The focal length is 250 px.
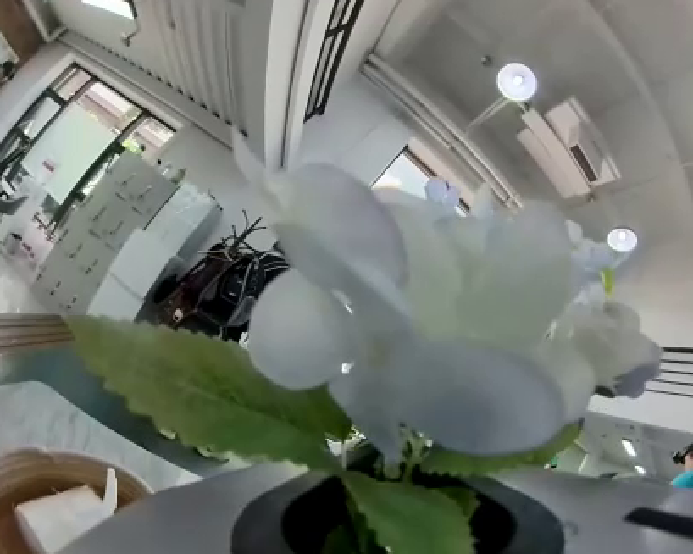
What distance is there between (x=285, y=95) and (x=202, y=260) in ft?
5.762

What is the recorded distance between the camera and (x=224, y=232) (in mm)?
2951

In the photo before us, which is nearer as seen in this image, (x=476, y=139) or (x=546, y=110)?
(x=546, y=110)

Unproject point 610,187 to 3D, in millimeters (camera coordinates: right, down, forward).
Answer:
(4660, -1855, 3169)

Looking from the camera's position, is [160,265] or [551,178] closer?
[160,265]

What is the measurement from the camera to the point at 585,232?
408.8 cm

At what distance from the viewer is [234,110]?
2.804 m

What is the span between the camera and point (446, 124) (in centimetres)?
360.1

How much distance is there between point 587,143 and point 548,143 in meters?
0.631

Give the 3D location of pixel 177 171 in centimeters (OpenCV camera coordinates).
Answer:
(-185.9, -117.3, 257.6)

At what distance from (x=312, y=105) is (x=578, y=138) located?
353.7cm

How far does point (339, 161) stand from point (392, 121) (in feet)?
4.293

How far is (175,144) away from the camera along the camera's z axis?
115.80 inches

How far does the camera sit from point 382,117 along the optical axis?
3.861m

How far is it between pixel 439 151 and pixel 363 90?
1604 millimetres

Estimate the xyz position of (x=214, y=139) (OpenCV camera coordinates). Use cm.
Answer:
(-172.7, -178.9, 308.8)

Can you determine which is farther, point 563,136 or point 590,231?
point 590,231

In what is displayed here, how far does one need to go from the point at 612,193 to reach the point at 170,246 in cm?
670.7

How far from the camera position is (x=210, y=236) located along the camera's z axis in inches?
113.74

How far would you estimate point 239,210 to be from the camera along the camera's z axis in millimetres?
3040

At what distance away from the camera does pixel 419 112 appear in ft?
12.049
